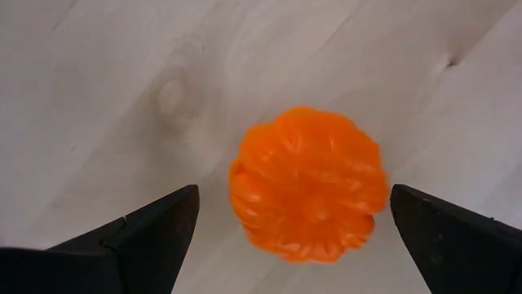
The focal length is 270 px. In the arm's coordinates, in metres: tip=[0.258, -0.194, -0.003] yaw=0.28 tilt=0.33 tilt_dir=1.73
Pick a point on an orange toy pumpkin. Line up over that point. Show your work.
Orange toy pumpkin: at (308, 187)
Where the gripper would land: (287, 195)
Error right in the picture ≈ 0.002 m
Error up in the picture ≈ 0.009 m
Picture right, in the arm's axes = (cos(yaw), sin(yaw)) = (cos(0.28), sin(0.28)) = (0.961, 0.276)
Picture up, in the arm's axes = (-sin(yaw), cos(yaw)) = (-0.276, 0.961)
Move = error right × picture right + error up × picture up = 0.002 × (0.961, 0.276) + 0.009 × (-0.276, 0.961) = (-0.001, 0.009) m
Goal = tip + move = (0.258, -0.194) + (-0.001, 0.009) = (0.257, -0.185) m
Length of the move = √((-0.001)² + 0.009²) = 0.009 m
Lined up already (within 0.02 m)? 0.009 < 0.02, so yes
